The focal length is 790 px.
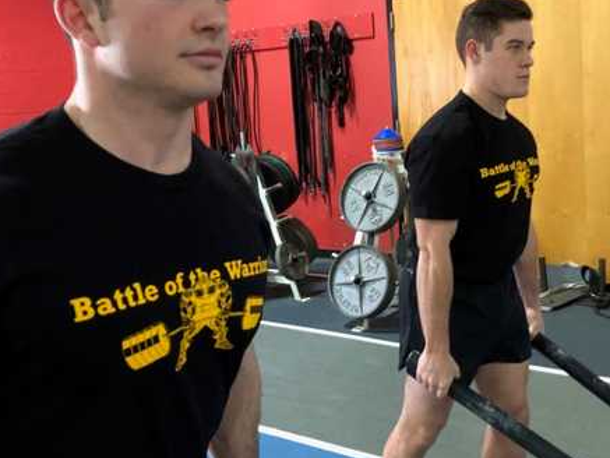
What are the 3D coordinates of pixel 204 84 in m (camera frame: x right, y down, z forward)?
(-0.14, -0.20, 1.09)

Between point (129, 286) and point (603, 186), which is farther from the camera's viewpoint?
point (603, 186)

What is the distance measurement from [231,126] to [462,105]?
540cm

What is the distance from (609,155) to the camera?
527cm

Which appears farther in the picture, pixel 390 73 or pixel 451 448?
pixel 390 73

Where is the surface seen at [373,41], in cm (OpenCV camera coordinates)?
(56, -154, 638)

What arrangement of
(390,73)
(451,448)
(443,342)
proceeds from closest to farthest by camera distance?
(443,342)
(451,448)
(390,73)

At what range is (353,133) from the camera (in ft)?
21.9

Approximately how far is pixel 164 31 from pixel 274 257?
4941mm

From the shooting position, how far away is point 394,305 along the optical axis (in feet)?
18.5

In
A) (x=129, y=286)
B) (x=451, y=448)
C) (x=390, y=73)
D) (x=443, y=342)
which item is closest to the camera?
(x=129, y=286)

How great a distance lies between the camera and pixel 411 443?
229cm

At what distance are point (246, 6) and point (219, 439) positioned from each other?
20.2ft

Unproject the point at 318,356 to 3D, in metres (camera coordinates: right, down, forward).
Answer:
(0.08, 0.74, 4.58)

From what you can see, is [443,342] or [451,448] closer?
[443,342]

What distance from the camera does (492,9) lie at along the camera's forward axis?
2.19 m

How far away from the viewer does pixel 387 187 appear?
524 centimetres

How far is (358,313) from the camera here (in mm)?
5052

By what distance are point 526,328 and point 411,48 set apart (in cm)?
422

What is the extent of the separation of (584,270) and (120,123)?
15.4 ft

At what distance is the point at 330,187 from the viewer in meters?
6.96

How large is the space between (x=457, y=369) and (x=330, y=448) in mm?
1463

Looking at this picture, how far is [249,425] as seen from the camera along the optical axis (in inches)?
59.1
